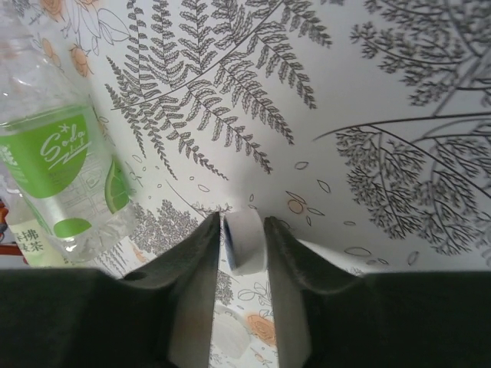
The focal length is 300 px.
The small white round plastic cap lies roughly 15 mm from the fingertips.
